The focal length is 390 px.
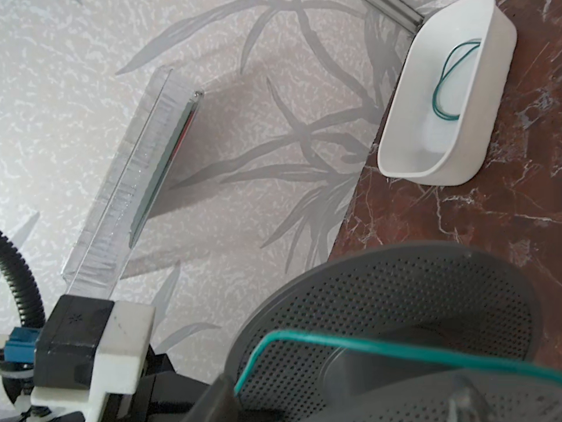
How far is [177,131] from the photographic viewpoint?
1.972 ft

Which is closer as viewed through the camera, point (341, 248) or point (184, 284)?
point (341, 248)

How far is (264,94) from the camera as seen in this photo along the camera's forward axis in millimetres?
727

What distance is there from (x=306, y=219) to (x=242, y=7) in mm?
392

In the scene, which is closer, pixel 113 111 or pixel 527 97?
pixel 527 97

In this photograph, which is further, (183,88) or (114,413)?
(183,88)

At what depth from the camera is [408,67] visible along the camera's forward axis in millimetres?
572

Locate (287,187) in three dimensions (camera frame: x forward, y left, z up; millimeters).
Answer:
(777, -16, 46)

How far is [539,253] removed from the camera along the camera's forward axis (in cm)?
35.6

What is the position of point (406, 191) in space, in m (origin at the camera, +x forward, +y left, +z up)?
(0.585, -0.196, 0.028)

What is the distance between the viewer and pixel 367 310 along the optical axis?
0.209 m

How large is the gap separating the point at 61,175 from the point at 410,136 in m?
0.555

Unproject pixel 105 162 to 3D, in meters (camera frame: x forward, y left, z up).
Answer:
(0.688, 0.283, 0.079)

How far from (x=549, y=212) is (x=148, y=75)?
61.7cm

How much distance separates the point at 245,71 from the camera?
27.91 inches

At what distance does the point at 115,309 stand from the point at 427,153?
1.553ft

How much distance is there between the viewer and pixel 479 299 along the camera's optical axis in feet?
0.689

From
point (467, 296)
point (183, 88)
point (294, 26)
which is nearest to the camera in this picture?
point (467, 296)

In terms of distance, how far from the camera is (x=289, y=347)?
0.223 metres

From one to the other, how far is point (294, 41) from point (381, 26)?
19.1cm

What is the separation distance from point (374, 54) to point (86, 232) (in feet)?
1.985

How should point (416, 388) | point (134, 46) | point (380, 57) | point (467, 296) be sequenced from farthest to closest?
point (380, 57), point (134, 46), point (467, 296), point (416, 388)

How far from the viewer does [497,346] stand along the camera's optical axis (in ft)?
0.763
